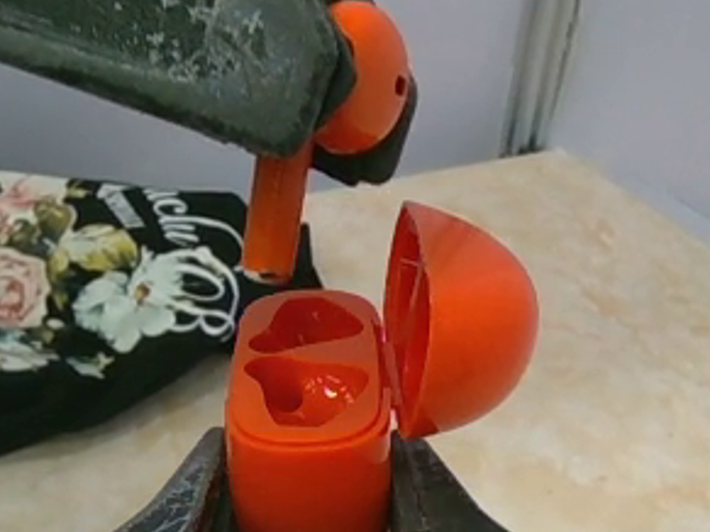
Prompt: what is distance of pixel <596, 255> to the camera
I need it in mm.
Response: roughly 698 mm

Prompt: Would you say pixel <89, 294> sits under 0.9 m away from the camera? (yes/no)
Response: yes

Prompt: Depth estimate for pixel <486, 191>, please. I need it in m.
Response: roughly 0.773 m

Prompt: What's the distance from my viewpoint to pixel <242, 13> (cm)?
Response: roughly 9.4 cm

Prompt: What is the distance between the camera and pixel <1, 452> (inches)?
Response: roughly 18.6 in

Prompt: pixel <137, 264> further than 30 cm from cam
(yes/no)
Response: yes

